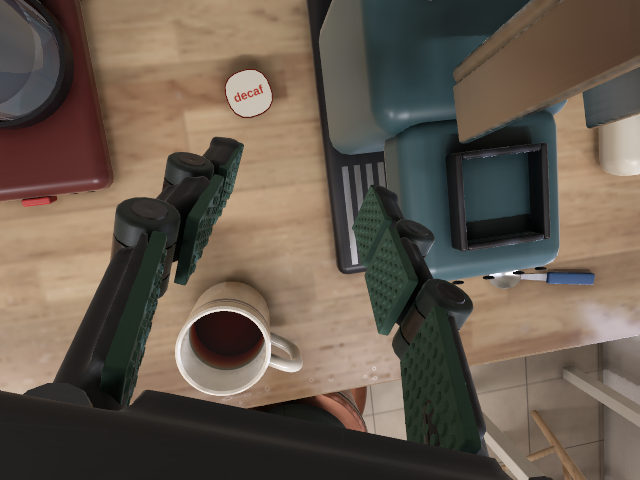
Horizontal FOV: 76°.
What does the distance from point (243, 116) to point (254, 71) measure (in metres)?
0.042

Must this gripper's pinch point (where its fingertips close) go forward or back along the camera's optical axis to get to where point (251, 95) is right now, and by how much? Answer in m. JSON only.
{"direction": "forward", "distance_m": 0.206}

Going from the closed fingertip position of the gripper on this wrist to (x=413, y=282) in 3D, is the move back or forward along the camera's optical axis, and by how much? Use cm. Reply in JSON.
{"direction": "back", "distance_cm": 4.5}

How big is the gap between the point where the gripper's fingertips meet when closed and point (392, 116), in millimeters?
93

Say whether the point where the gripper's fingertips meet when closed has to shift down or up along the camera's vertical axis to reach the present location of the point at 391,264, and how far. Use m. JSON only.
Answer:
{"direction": "down", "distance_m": 0.022}

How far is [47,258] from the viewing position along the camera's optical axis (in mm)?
395

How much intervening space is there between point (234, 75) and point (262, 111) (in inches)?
1.56

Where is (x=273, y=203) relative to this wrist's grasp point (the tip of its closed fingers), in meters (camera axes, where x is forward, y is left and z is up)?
(0.249, 0.039, 0.024)

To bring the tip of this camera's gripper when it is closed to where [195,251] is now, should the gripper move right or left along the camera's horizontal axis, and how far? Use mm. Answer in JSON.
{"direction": "left", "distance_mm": 28}

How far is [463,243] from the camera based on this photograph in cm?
22.4

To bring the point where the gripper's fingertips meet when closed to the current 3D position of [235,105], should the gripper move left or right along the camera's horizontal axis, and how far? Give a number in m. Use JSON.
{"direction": "left", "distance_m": 0.069}

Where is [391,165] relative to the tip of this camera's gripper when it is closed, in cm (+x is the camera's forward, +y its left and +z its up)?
(8.1, -5.2, 3.2)

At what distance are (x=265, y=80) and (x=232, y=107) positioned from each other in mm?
39

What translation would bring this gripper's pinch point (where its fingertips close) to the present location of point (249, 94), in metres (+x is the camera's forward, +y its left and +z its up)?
(0.206, 0.057, 0.120)

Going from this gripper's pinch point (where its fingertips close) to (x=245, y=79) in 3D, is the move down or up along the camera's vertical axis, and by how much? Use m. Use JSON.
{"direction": "up", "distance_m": 0.133}

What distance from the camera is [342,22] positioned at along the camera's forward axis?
0.895 ft

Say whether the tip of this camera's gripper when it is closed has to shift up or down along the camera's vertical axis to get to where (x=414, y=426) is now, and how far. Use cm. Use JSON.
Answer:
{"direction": "down", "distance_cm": 5.9}

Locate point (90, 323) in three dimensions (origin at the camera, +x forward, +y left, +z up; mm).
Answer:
(80, 45, -16)

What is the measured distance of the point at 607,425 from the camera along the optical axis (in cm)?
160.0

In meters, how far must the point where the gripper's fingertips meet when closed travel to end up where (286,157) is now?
0.255
